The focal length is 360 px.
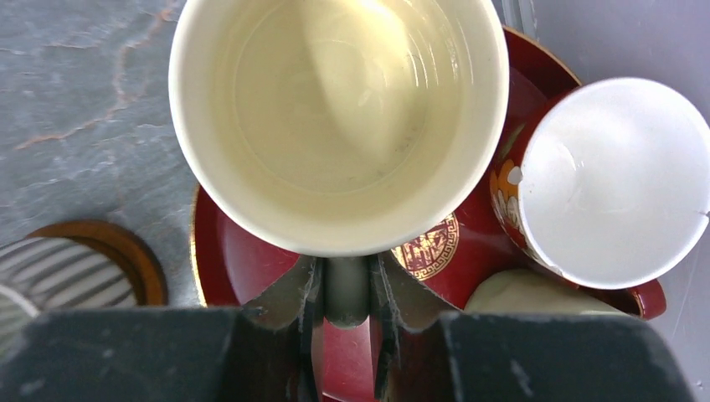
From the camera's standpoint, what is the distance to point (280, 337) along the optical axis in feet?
0.142

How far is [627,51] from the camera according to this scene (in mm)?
258

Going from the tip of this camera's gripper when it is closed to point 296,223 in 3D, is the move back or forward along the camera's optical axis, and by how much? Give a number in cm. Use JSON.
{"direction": "back", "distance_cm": 4.1}

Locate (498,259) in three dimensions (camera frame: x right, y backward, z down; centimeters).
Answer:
(11.0, -27.4, 4.3)

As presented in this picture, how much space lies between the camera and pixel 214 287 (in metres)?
0.246

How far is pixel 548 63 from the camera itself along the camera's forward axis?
24.1 cm

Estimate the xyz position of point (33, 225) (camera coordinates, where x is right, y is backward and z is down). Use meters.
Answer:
(-0.224, -0.251, 0.016)

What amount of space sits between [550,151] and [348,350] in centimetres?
20.1

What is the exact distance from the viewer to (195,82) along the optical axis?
0.094 meters

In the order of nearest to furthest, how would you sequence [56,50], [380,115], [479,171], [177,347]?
[177,347] → [479,171] → [380,115] → [56,50]

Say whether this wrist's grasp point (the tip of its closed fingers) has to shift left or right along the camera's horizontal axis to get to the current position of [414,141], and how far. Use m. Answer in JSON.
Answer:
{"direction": "right", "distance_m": 0.023}

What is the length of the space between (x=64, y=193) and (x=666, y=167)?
0.383 m

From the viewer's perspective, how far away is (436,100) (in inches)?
4.72

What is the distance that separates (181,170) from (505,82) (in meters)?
0.225

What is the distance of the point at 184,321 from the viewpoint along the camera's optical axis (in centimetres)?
3.3

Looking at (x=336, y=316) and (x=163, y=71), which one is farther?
(x=163, y=71)

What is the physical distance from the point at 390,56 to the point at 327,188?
49 mm

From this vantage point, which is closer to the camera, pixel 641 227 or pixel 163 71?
pixel 641 227

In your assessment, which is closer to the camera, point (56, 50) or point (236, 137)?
point (236, 137)

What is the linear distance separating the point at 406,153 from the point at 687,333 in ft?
0.811

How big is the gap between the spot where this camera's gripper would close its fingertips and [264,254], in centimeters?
13.0

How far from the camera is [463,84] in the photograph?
110mm

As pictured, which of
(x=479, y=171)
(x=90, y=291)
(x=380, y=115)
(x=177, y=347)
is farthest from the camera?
(x=90, y=291)

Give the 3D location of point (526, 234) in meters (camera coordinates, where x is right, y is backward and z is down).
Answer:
(0.090, -0.187, 0.017)

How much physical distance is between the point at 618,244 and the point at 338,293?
0.186m

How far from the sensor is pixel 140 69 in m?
0.244

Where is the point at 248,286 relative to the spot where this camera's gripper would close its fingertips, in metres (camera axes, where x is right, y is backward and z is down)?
(-0.075, -0.115, 0.045)
